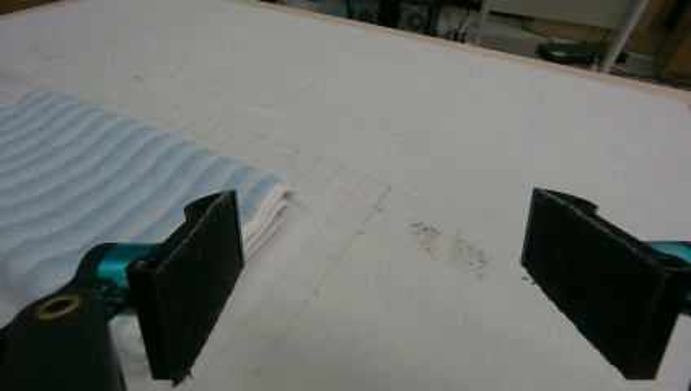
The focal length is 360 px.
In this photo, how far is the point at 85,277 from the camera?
0.230ft

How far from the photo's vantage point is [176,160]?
0.859ft

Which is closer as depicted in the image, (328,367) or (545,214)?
(545,214)

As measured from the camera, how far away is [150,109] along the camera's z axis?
0.315m

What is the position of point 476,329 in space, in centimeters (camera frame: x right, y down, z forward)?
(6.4, 6.6, 17.2)

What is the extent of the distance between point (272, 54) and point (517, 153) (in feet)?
0.933

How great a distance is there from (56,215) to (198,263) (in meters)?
0.207

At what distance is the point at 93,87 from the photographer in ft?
1.133

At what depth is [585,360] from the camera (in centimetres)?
16.2

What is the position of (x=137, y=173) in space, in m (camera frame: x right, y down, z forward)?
(-0.148, -0.015, 0.252)

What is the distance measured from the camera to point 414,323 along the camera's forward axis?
6.88 inches

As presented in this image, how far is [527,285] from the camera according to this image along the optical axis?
7.50 inches

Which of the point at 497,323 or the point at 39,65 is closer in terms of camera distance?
the point at 497,323

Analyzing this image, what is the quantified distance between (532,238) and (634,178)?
224mm

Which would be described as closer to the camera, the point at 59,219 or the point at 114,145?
the point at 59,219

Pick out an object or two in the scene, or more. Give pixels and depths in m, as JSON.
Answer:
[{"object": "towel", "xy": [105, 178], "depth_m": 0.247}]

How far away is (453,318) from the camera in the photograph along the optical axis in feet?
0.579

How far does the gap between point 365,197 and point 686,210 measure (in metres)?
0.211
